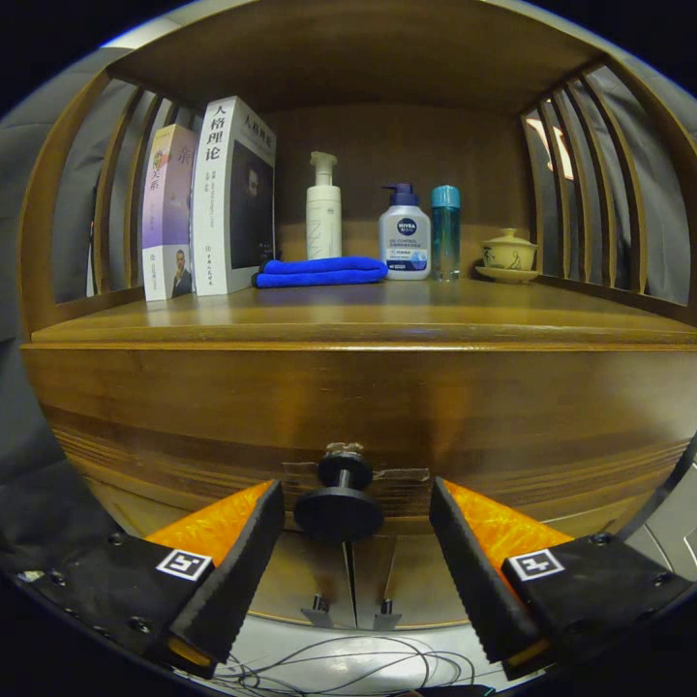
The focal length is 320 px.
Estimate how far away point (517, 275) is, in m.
0.354
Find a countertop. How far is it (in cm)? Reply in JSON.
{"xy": [367, 320], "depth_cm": 14.2}
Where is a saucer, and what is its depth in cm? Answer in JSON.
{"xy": [507, 275], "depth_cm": 35.8}
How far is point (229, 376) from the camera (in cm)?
14.1
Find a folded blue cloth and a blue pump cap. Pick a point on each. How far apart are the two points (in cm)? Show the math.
Folded blue cloth: pixel (320, 273), depth ≈ 30.4 cm
Blue pump cap: pixel (403, 197), depth ≈ 32.4 cm
Offset in the image plane ≈ 14.8 cm
Depth offset = 32.4 - 30.4 = 2.0 cm
Distance = √(offset in the image plane² + depth offset²) = √(14.8² + 2.0²) = 14.9 cm
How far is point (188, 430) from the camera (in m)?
0.155
